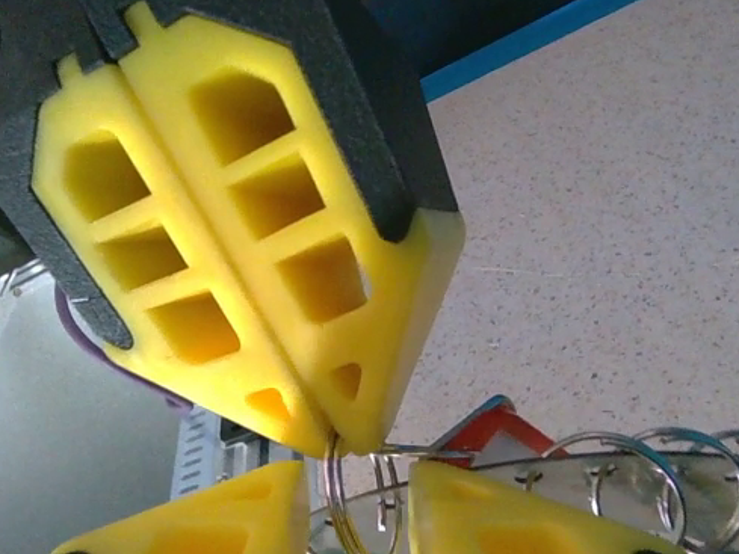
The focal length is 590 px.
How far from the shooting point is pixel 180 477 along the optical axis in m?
0.460

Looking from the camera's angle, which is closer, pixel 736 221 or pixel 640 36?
pixel 736 221

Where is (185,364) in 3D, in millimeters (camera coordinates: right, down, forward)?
(-26, 12, 83)

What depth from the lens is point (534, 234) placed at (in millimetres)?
455

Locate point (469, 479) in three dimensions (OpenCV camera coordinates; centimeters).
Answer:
(1.4, 2.8, 8.2)

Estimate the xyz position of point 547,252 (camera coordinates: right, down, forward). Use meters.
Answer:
(0.130, -0.018, 0.437)

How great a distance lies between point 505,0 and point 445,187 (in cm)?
65.3

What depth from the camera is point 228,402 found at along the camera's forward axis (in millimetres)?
85

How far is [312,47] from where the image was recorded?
0.064 meters

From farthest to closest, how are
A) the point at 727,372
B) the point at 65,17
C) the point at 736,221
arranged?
the point at 736,221 > the point at 727,372 > the point at 65,17

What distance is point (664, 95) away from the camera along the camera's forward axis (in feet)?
1.596

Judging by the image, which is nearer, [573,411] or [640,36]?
[573,411]

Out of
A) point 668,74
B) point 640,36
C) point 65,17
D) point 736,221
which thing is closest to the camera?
point 65,17

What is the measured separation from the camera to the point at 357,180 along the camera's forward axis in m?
0.069

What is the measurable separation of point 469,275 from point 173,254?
15.28 inches

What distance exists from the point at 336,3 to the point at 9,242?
3749 mm

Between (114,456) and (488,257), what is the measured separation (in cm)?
36.5

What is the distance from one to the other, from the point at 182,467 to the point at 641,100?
48.1 centimetres

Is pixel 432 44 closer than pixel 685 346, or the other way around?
pixel 685 346

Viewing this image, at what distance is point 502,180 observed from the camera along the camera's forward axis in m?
0.510

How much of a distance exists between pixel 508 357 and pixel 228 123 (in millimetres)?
348

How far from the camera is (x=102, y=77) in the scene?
0.069 metres

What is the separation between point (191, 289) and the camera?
0.257 ft
